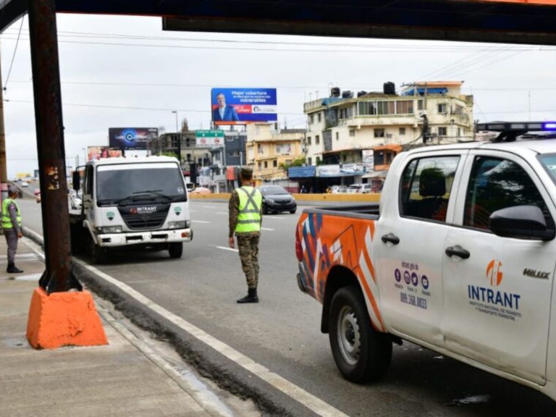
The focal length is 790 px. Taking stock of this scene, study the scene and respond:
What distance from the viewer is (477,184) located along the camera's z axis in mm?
5256

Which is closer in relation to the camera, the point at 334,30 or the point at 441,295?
the point at 441,295

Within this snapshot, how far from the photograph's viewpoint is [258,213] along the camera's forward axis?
10.9 metres

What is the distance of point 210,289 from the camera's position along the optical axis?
1267 centimetres

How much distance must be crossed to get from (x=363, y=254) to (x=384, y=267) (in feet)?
1.11

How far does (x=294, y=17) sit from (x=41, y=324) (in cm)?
1491

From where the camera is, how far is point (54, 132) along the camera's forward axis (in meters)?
8.23

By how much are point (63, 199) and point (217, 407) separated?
3.34 meters

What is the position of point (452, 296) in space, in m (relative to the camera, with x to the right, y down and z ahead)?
(1.14, 0.57, 5.12)

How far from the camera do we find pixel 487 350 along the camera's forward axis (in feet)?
15.8

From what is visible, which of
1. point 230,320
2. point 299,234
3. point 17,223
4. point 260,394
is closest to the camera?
point 260,394

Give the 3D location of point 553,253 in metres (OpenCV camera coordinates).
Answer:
(1.50, 0.25, 4.27)

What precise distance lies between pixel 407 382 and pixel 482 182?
2085 millimetres

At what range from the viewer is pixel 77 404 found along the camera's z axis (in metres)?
6.04

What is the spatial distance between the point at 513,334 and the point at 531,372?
9.4 inches

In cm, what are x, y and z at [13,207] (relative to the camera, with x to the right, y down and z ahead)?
(-525, -2, 1571)

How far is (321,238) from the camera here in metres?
6.97

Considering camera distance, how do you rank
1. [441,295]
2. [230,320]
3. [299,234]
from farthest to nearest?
[230,320] → [299,234] → [441,295]

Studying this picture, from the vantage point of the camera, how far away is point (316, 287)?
7147 mm

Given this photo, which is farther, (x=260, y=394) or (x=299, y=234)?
(x=299, y=234)

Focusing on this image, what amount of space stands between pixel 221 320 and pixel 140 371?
9.47 ft

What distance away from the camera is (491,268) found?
4.75m

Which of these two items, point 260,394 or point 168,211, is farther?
point 168,211
